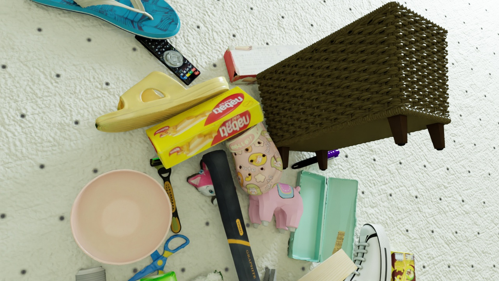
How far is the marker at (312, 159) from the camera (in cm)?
80.4
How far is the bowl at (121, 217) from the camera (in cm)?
59.3
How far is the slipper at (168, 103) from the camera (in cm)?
66.2
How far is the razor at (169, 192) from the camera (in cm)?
65.9
